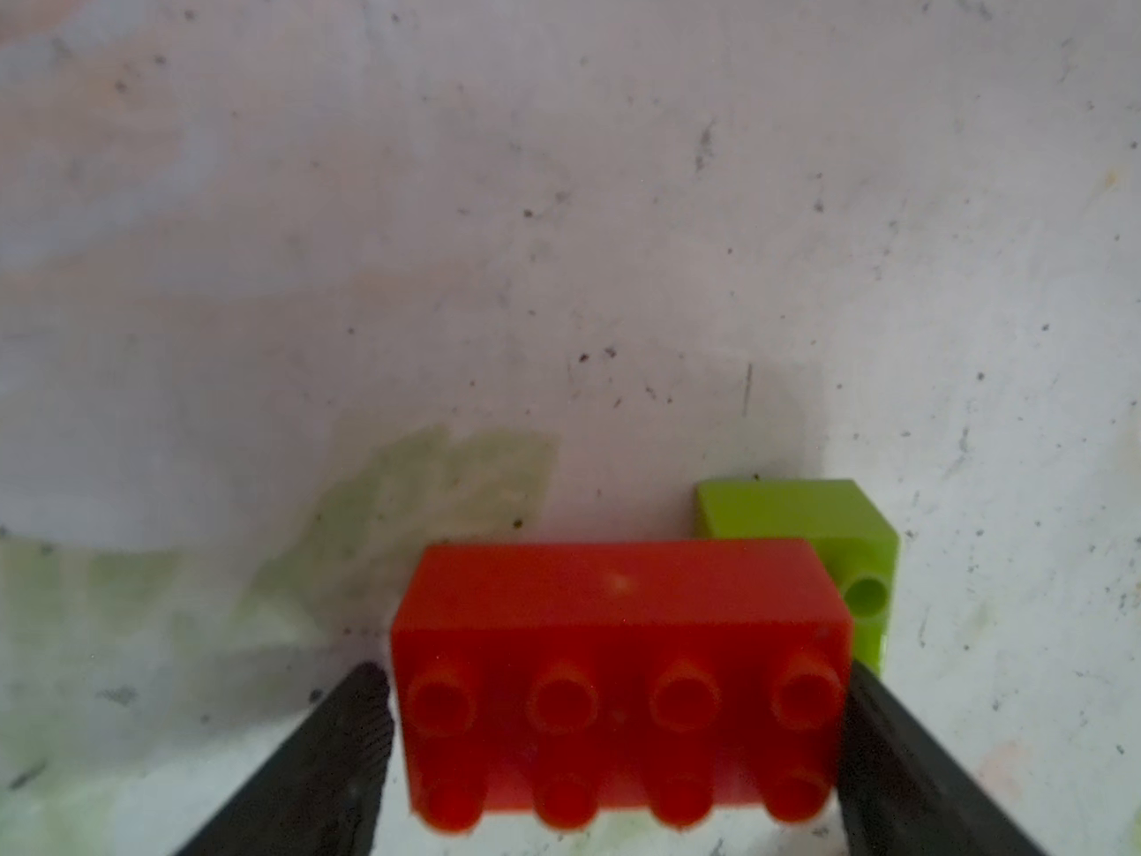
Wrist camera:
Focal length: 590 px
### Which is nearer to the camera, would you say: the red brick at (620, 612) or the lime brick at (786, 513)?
The red brick.

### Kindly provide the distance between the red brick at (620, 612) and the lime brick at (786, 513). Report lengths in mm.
43 mm.

